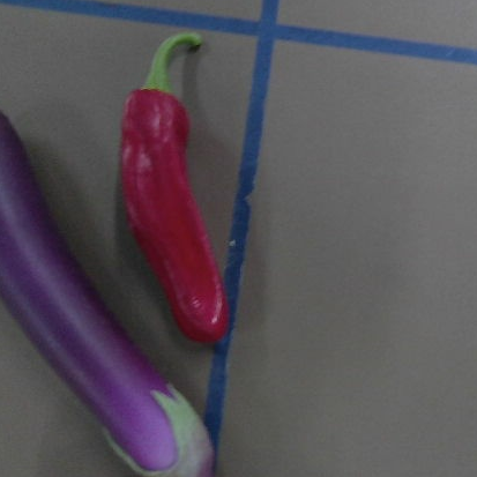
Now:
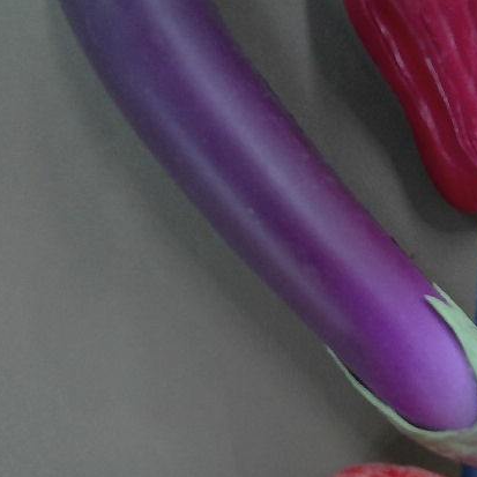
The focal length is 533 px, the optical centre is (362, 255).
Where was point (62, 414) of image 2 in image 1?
out of view
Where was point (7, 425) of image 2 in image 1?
out of view
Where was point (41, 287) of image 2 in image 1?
out of view
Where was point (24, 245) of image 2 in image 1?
out of view
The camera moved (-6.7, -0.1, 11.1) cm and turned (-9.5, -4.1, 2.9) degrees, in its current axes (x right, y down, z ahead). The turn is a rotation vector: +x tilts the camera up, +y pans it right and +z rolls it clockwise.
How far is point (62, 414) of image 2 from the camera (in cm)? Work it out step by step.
Match in image 1: out of view, so can't triangulate
Depth: about 19.6 cm
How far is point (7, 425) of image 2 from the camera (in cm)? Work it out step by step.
Match in image 1: out of view, so can't triangulate
Depth: about 19.7 cm
